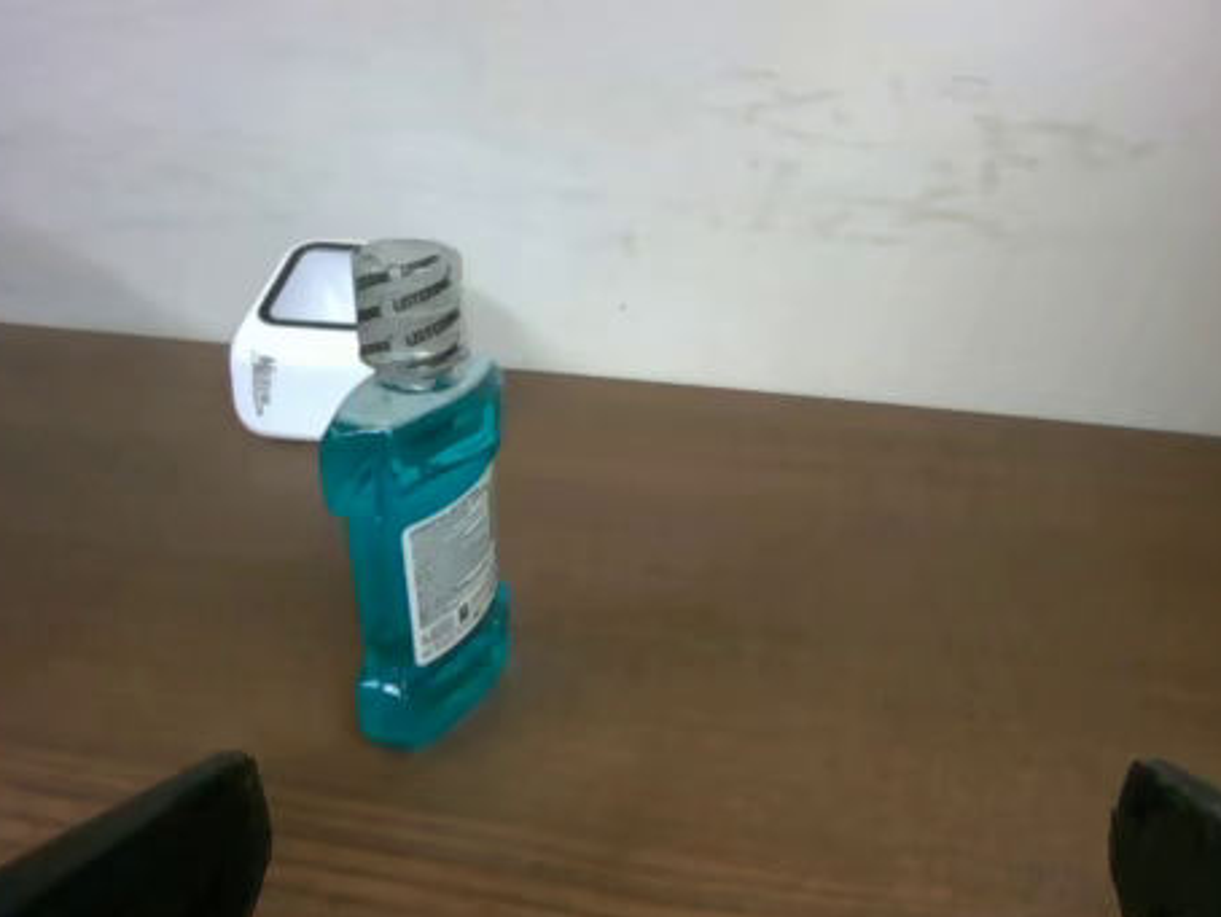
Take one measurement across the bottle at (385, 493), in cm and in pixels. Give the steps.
Real size: about 5.4 cm
Edge pixels: (327, 495), (491, 491)
Size in pixels = sqrt((491 - 327)^2 + (495 - 491)^2) = 164 px
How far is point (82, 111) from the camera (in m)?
0.580
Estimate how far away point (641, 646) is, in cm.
37.8
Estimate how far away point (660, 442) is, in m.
0.552
